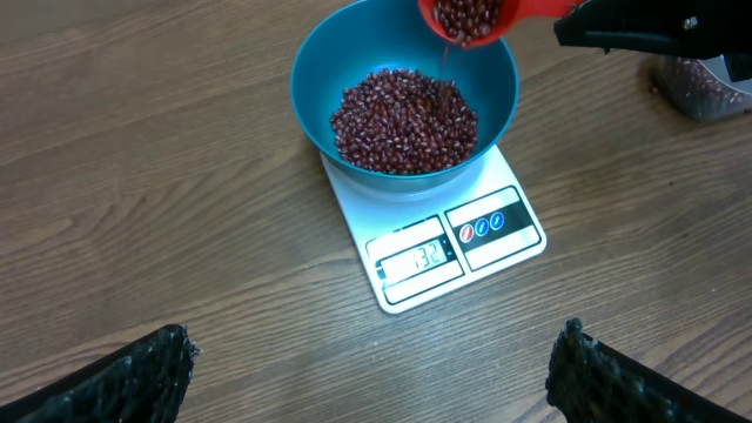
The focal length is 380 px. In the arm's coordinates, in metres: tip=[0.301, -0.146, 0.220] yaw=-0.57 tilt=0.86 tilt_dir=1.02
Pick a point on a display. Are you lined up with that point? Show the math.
Display: at (421, 257)
Going straight down, the gripper lands at: (380, 365)
Gap right in the image ≈ 0.034 m
Gap up in the image ≈ 0.084 m
Image right, in the arm's axes = (cos(yaw), sin(yaw)) = (cos(-0.57), sin(-0.57)) = (0.842, -0.540)
Image up, in the arm's axes = (-sin(yaw), cos(yaw)) = (0.540, 0.842)
Move = gap right * image right + gap up * image up = 0.034 * (0.842, -0.540) + 0.084 * (0.540, 0.842) = (0.074, 0.052) m
Goal = tip + move = (0.301, -0.146) + (0.074, 0.052) = (0.375, -0.094) m
Length of the move = sqrt(0.074^2 + 0.052^2) = 0.090 m
Lined up (within 0.02 m)? 0.090 >= 0.02, so no
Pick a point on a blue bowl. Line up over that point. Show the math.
Blue bowl: at (374, 35)
Going straight down, the gripper lands at: (380, 365)
Gap right in the image ≈ -0.006 m
Gap up in the image ≈ 0.267 m
Image right, in the arm's axes = (cos(yaw), sin(yaw)) = (cos(-0.57), sin(-0.57)) = (0.842, -0.540)
Image up, in the arm's axes = (-sin(yaw), cos(yaw)) = (0.540, 0.842)
Move = gap right * image right + gap up * image up = -0.006 * (0.842, -0.540) + 0.267 * (0.540, 0.842) = (0.139, 0.228) m
Goal = tip + move = (0.301, -0.146) + (0.139, 0.228) = (0.440, 0.082) m
Length of the move = sqrt(0.139^2 + 0.228^2) = 0.267 m
Already lined up (within 0.02 m)? 0.267 >= 0.02, so no
